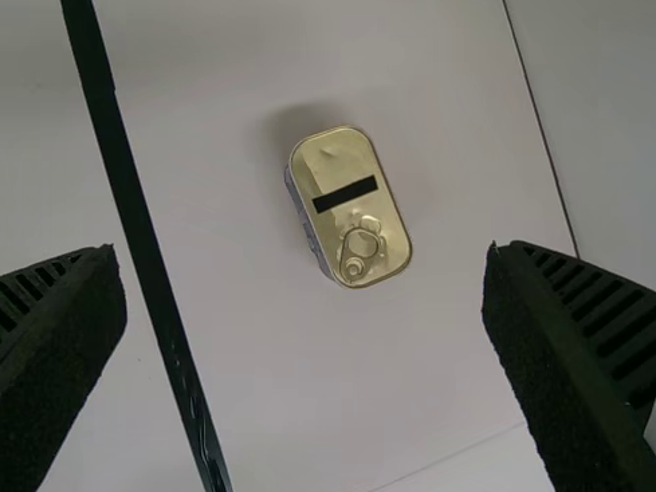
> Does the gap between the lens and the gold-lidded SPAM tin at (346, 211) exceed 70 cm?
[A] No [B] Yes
A
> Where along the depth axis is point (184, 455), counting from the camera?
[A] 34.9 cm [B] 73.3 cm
A
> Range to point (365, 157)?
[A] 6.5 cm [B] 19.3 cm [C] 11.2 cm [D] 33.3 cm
D
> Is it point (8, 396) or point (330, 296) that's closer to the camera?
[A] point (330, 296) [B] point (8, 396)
B
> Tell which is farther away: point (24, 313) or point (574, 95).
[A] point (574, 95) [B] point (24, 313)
A
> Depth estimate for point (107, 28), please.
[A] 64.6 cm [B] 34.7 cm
B
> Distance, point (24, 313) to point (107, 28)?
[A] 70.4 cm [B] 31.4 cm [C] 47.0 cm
B
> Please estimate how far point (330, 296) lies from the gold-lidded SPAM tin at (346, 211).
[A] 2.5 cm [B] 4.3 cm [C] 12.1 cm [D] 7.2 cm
D
